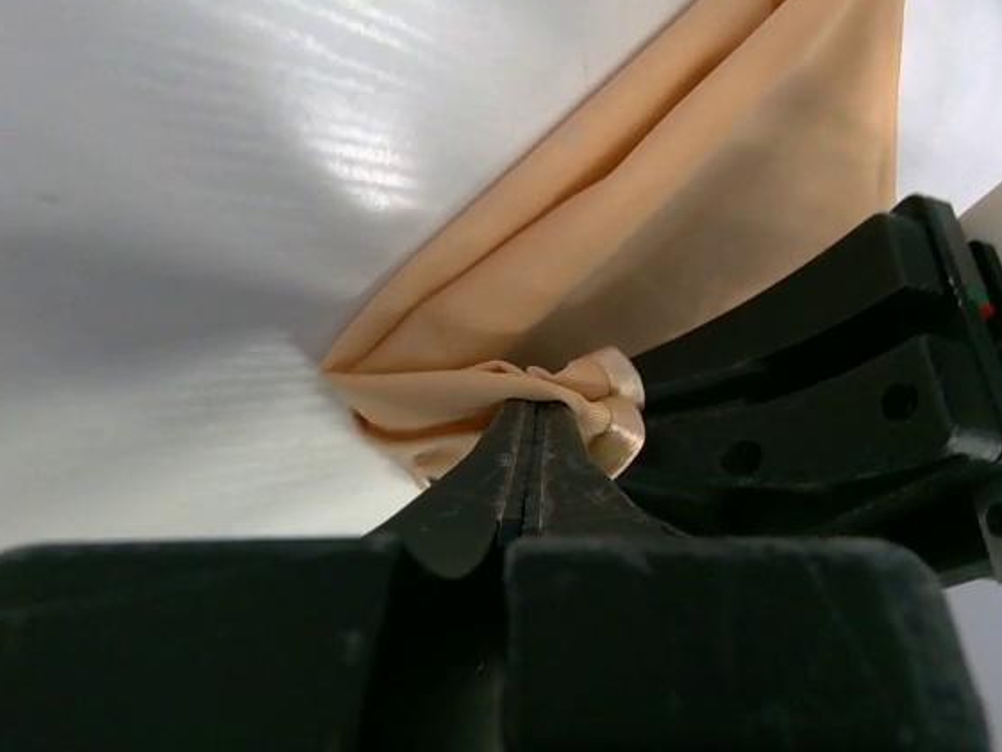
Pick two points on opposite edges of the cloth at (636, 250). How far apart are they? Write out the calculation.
Real size ≈ 18.3 cm
Edge pixels: (408, 464), (902, 3)
Apparent size = √((902 - 408)² + (464 - 3)²) = 676 px
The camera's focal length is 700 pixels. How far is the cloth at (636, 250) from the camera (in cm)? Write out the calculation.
Depth = focal length × real size / apparent size = 700 × 18.3 / 676 = 18.9 cm
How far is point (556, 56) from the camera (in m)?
0.141
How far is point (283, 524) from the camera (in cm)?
16.9
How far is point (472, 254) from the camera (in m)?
0.154
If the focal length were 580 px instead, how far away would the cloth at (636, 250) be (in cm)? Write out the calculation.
Depth = focal length × real size / apparent size = 580 × 18.3 / 676 = 15.7 cm
